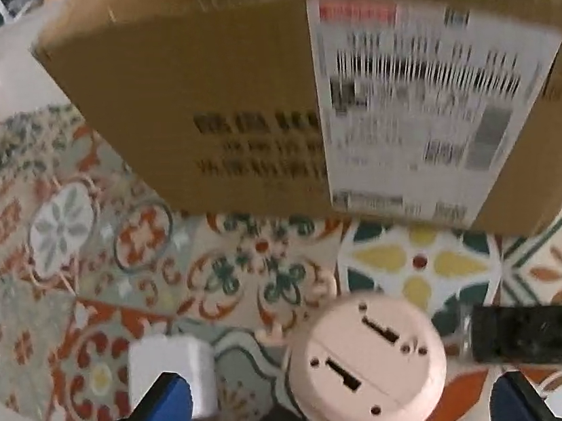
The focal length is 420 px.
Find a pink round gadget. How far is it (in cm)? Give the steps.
Position in the image: (369, 373)
Edge pixels: (306, 417), (430, 321)
Size in the image = √((430 - 306)² + (417 - 321)²) = 157 px
Real size ≈ 7.1 cm
Distance from the camera = focal length · real size / size in the image = 420 · 7.1 / 157 = 19.0 cm
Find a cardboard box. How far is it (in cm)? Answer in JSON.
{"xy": [335, 68], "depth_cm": 12.9}
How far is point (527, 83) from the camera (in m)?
0.12
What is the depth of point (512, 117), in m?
0.13
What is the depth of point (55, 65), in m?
0.13
